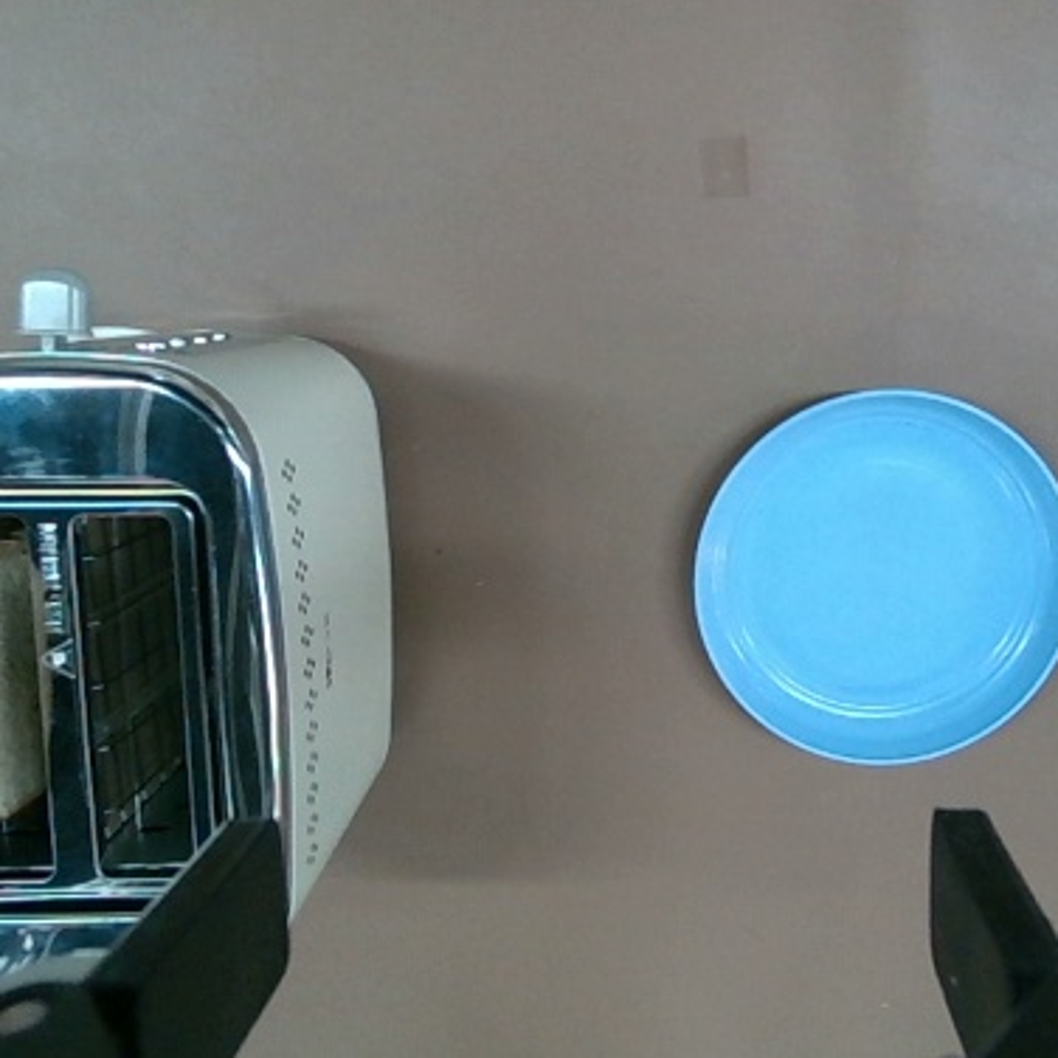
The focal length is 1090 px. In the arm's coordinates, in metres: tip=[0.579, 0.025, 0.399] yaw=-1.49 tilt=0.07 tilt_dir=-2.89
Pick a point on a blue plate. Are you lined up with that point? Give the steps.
Blue plate: pixel (890, 564)
Spot straight below the gripper: (655, 423)
Gap right in the image: about 0.121 m
Gap up in the image: about -0.076 m
Image right, in the arm's axes = (cos(yaw), sin(yaw)) = (cos(-1.49), sin(-1.49)) = (0.081, -0.997)
Image up, in the arm's axes = (-sin(yaw), cos(yaw)) = (0.997, 0.081)
Move = gap right * image right + gap up * image up = 0.121 * (0.081, -0.997) + (-0.076) * (0.997, 0.081) = (-0.066, -0.127) m
Goal = tip + move = (0.579, 0.025) + (-0.066, -0.127) = (0.513, -0.102) m
Length of the move = sqrt((-0.066)^2 + (-0.127)^2) = 0.143 m
Lined up (within 0.02 m)? 0.143 >= 0.02, so no
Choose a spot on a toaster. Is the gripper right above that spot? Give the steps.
Toaster: pixel (184, 479)
Spot straight below the gripper: (655, 423)
Gap right in the image: about -0.161 m
Gap up in the image: about 0.013 m, ignoring height (the point only appears below the landing spot because of the viewpoint)
Image right, in the arm's axes = (cos(yaw), sin(yaw)) = (cos(-1.49), sin(-1.49)) = (0.081, -0.997)
Image up, in the arm's axes = (-sin(yaw), cos(yaw)) = (0.997, 0.081)
Move = gap right * image right + gap up * image up = -0.161 * (0.081, -0.997) + 0.013 * (0.997, 0.081) = (0.000, 0.162) m
Goal = tip + move = (0.579, 0.025) + (0.000, 0.162) = (0.579, 0.187) m
Length of the move = sqrt(0.000^2 + 0.162^2) = 0.162 m
Lined up (within 0.02 m)? 0.162 >= 0.02, so no
